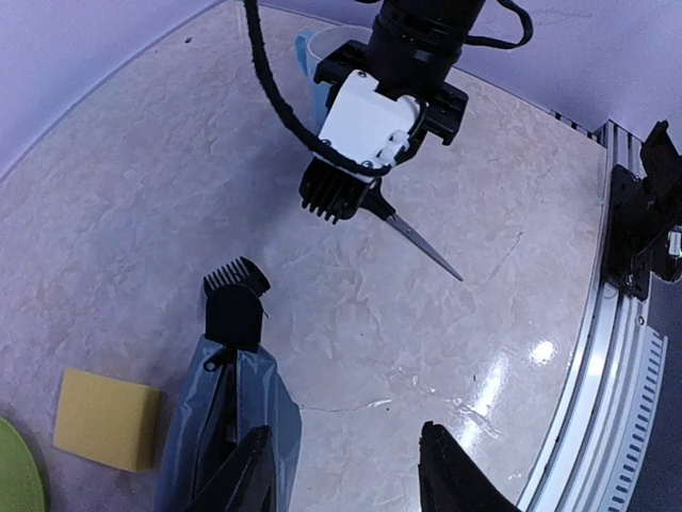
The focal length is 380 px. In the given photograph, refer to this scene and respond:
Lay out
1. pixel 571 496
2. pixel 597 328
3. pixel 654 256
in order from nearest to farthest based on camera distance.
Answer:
pixel 571 496 → pixel 597 328 → pixel 654 256

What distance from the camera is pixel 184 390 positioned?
19.0cm

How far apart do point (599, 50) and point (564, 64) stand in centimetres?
6.5

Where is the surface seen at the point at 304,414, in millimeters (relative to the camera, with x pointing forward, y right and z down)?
(276, -30, 123)

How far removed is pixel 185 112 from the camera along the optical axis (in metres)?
0.422

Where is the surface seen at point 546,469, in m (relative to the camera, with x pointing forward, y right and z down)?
(0.257, 0.177, 0.184)

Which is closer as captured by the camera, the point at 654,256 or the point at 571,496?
the point at 571,496

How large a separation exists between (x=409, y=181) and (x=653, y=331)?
32.9 centimetres

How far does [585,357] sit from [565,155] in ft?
0.886

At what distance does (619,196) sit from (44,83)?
810mm

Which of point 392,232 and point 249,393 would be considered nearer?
point 249,393

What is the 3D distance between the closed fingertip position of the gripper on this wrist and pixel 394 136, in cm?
15.9

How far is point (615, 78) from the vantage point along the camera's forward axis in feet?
1.390

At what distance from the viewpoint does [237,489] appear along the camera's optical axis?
0.064m

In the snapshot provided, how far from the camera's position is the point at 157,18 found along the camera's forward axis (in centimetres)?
50.7

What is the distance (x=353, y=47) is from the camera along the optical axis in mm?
244

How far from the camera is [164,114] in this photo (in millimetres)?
421

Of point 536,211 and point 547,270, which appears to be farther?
point 536,211

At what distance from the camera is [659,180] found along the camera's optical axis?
28.8cm

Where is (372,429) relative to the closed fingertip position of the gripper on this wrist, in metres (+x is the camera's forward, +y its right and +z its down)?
(0.179, 0.022, 0.084)

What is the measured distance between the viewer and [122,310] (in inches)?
11.96

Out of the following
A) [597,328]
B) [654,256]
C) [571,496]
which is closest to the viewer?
[571,496]

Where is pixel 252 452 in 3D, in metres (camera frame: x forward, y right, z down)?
(0.077, -0.021, 0.045)

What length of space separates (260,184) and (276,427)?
25.2 cm

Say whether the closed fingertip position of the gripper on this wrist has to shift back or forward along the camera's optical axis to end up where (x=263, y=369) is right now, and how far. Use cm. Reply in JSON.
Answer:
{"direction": "forward", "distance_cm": 10.2}

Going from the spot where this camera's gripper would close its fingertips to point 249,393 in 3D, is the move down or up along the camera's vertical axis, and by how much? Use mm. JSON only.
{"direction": "down", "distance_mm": 23}

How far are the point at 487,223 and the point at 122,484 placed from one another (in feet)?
1.378
